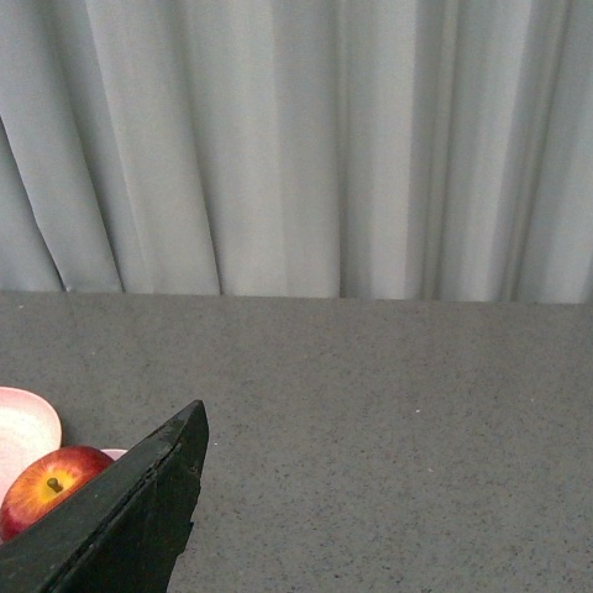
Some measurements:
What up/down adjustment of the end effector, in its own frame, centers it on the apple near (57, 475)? Down: 182 mm
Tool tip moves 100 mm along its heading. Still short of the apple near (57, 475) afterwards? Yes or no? Yes
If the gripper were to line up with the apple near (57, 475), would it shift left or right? left
